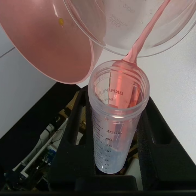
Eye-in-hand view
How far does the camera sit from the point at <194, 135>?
29.4 cm

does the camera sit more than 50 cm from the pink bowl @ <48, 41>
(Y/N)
N

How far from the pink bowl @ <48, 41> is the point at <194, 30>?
19.7 cm

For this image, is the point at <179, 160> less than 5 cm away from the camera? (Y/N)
N

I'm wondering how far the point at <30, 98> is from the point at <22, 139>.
47.4 cm

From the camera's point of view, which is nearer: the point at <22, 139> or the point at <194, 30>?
the point at <194, 30>

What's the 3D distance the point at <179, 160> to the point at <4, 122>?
62.3 cm

